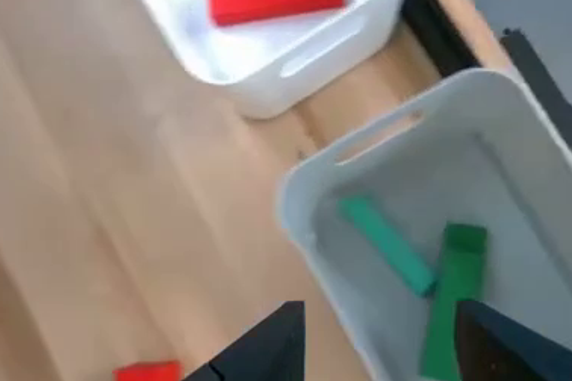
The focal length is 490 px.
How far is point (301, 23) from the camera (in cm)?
34.1
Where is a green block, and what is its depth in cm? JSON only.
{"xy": [466, 236], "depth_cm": 30.1}
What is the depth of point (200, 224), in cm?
32.9
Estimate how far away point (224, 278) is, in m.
0.323
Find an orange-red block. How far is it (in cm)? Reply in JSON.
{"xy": [146, 378], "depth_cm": 28.9}
